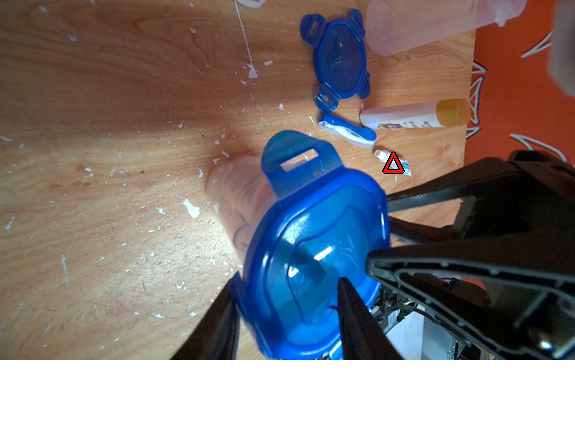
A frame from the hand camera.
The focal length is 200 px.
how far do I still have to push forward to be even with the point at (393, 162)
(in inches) ~9.2 inches.
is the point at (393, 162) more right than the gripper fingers Yep.
